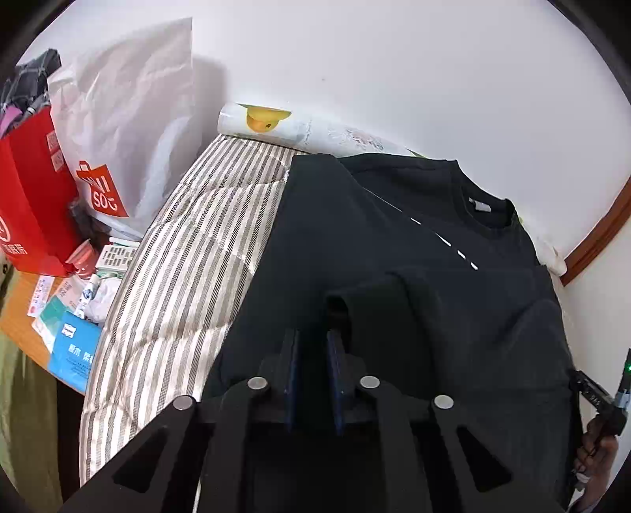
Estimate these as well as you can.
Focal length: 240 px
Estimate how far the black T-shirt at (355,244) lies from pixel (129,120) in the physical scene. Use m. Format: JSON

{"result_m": 0.281}

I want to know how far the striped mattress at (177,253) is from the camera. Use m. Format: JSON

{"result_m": 0.160}

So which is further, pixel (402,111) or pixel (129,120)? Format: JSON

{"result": "pixel (402,111)"}

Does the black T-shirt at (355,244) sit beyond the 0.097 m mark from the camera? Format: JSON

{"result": true}

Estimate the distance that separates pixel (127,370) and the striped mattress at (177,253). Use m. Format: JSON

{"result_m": 0.092}

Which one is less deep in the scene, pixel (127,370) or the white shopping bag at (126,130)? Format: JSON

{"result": "pixel (127,370)"}

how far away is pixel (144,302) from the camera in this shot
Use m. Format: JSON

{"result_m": 0.134}

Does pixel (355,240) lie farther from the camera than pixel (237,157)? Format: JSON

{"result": false}

